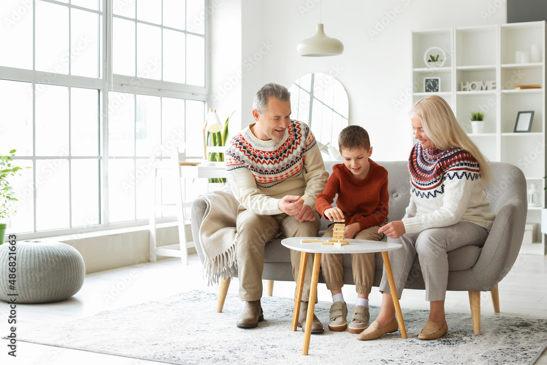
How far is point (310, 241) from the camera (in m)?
2.219
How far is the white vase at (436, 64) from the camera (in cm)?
514.8
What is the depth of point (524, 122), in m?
4.902
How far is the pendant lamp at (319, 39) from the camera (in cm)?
439.8
